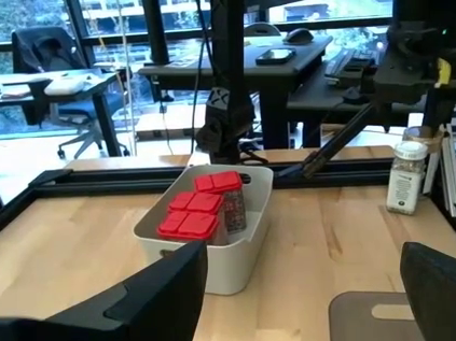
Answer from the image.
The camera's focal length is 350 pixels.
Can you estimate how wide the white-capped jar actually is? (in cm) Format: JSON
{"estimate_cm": 4.3}
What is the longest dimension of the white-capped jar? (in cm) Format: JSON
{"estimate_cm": 11.1}
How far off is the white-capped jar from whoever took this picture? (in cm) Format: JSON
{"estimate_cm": 50.6}
